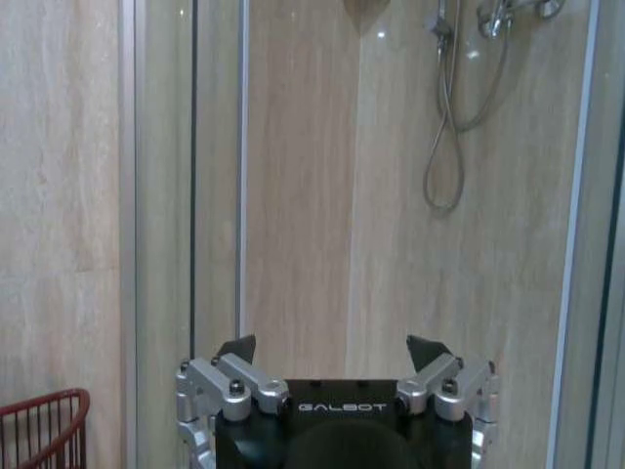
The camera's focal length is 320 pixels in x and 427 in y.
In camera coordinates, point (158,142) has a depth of 81.2 centimetres.
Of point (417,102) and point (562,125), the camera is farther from point (417,102).
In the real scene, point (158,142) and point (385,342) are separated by 92.1 centimetres, point to point.
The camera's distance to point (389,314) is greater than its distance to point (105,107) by 46.7 centimetres.
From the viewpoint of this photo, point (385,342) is 122.3 centimetres away.
